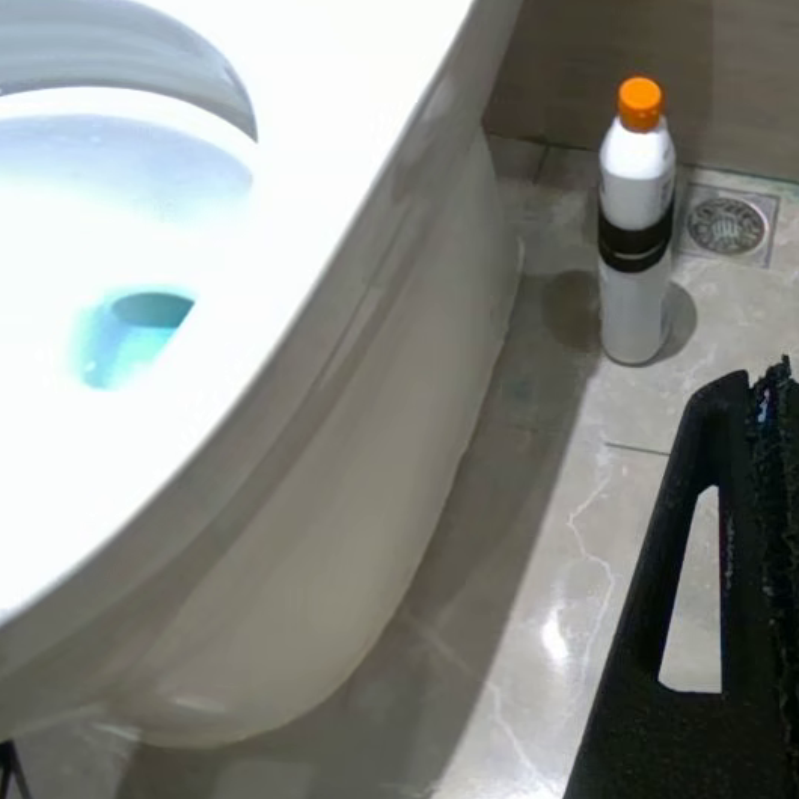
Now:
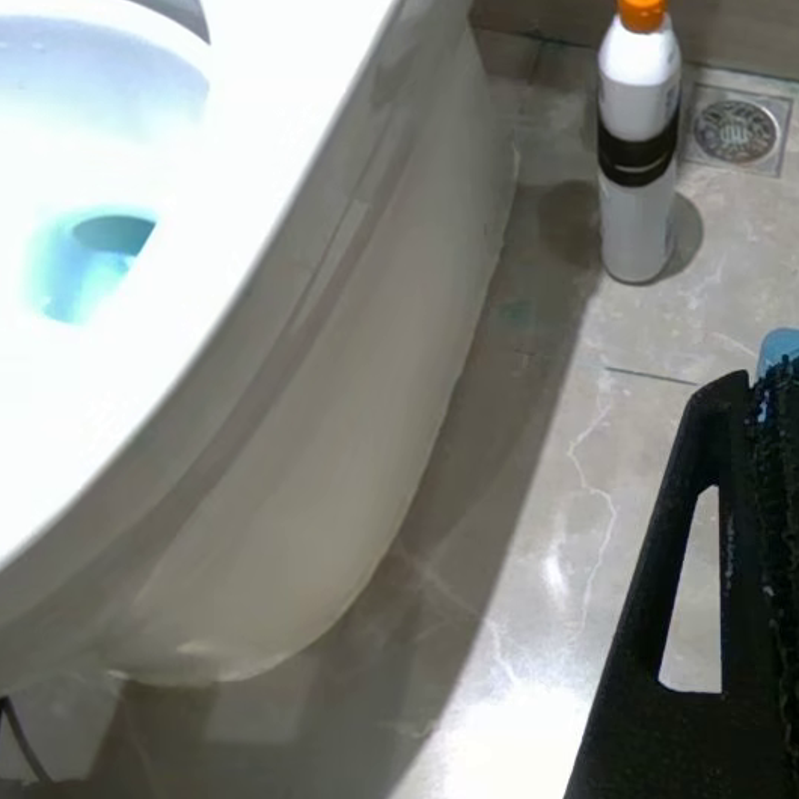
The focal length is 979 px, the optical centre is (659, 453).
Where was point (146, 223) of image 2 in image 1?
[185, 301]
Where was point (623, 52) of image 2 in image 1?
[622, 149]
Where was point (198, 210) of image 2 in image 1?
[244, 274]
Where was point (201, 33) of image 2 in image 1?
[249, 131]
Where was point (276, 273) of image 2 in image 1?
[311, 331]
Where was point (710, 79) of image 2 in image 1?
[703, 178]
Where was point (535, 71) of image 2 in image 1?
[540, 172]
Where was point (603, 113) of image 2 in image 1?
[603, 205]
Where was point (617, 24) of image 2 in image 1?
[617, 125]
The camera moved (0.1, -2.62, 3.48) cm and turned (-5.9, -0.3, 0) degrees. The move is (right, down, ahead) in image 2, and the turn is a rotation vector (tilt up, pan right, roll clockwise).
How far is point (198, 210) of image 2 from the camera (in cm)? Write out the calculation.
In image 1: (244, 274)
Lens distortion: small
Without the rotation = (244, 274) rotated by (5.9, 0.3, 0) degrees = (240, 168)
Parallax in x = 240 - 198 = 42 px
Pixels from centre = 240 - 659 = -419 px
Depth = (focal length · move right - pixels from centre · move ahead) / parallax = (979 · 0.1 - (-419) · 3.48) / 42 = (97.9 - (-1458.12)) / 42 = 1556.02 / 42 = 37.0 cm
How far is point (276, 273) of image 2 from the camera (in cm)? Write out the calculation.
In image 1: (311, 331)
Lens distortion: small
Without the rotation = (311, 331) rotated by (5.9, 0.3, 0) degrees = (310, 227)
Parallax in y = 227 - 273 = -46 px
Pixels from centre = 227 - 453 = -226 px
Depth = (focal length · move down - pixels from centre · move ahead) / parallax = (979 · (-2.62) - (-226) · 3.48) / (-46) = (-2564.98 - (-786.48)) / (-46) = -1778.5 / (-46) = 38.7 cm
